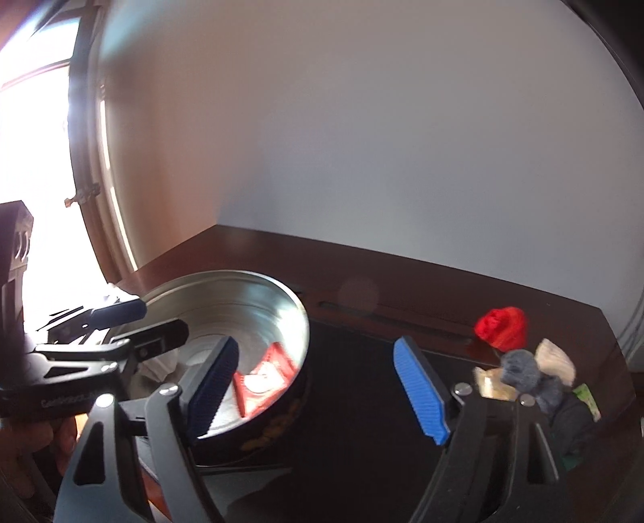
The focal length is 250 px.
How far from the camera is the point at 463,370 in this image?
22.7 cm

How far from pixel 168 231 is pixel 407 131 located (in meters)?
0.792

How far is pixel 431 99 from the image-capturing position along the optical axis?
32.9 cm

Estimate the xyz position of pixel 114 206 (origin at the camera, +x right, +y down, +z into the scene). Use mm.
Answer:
(-774, -240, 693)

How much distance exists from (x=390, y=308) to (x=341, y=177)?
289 mm

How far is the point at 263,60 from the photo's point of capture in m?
0.390

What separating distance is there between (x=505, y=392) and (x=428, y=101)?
460 millimetres

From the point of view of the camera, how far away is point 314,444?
17.4cm

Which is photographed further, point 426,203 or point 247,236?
point 247,236

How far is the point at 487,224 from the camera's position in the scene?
38.9cm

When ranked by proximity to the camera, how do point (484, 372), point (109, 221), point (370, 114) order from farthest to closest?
point (109, 221) → point (370, 114) → point (484, 372)

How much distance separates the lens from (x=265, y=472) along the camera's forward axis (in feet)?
0.486

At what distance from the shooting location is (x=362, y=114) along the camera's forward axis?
0.397 meters

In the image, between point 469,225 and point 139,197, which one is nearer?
point 469,225

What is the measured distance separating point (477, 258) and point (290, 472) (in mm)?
483

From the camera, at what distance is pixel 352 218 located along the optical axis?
1.674ft

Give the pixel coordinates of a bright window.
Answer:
[36, 161]

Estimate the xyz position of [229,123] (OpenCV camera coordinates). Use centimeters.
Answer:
(-20.9, -35.1, 49.3)
